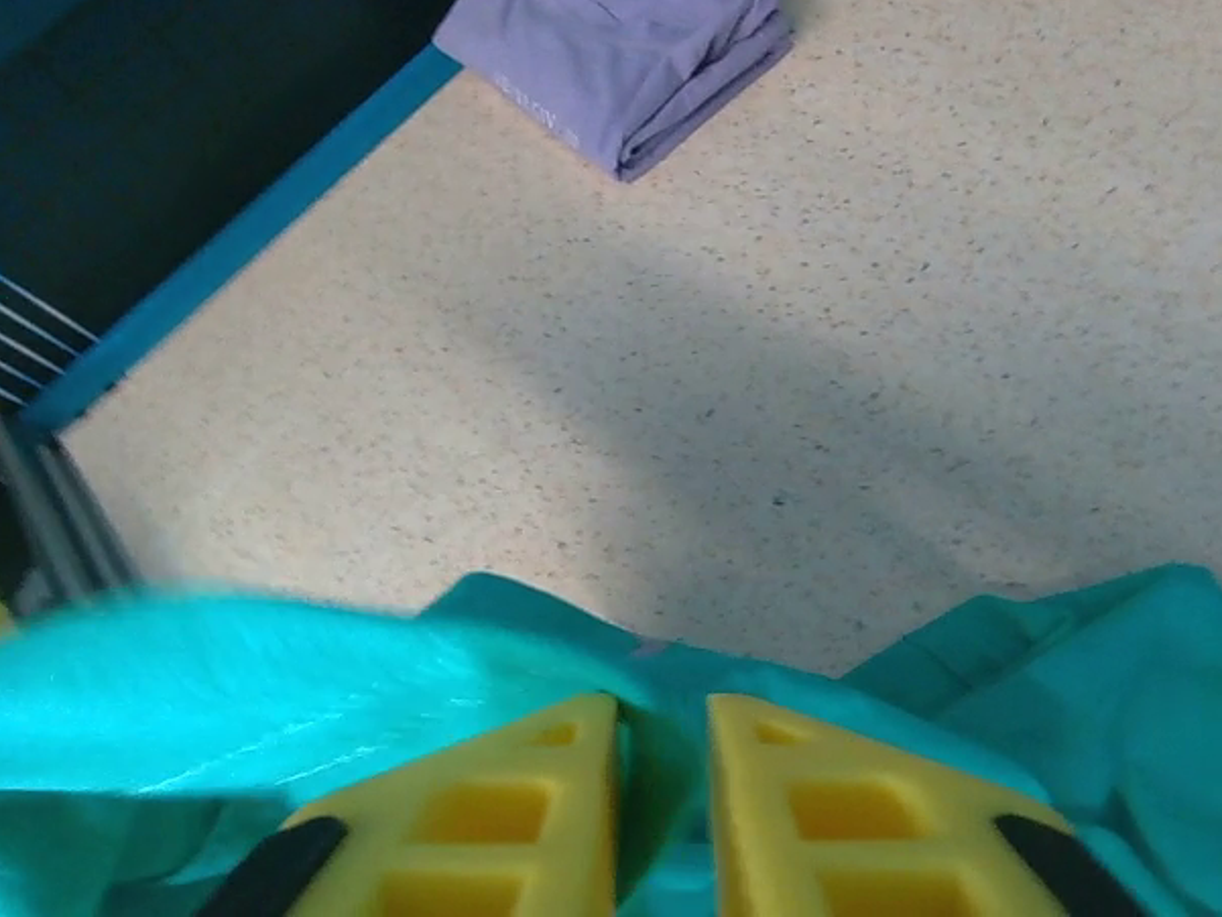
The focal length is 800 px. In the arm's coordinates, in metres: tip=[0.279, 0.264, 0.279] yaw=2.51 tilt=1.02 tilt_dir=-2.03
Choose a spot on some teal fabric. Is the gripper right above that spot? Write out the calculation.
Teal fabric: pixel (167, 722)
Going straight down, the gripper lands at: (663, 732)
Offset right in the image ≈ -0.056 m
Offset up in the image ≈ 0.001 m
Image right, in the arm's axes = (cos(yaw), sin(yaw)) = (cos(2.51), sin(2.51)) = (-0.807, 0.590)
Image up, in the arm's axes = (-sin(yaw), cos(yaw)) = (-0.590, -0.807)
Move = offset right × image right + offset up × image up = -0.056 × (-0.807, 0.590) + 0.001 × (-0.590, -0.807) = (0.045, -0.034) m
New position = tip + move = (0.279, 0.264) + (0.045, -0.034) = (0.324, 0.230) m
Distance to move = √(0.045² + (-0.034)²) = 0.056 m
Lined up (within 0.02 m)? 0.056 ≥ 0.02, so no
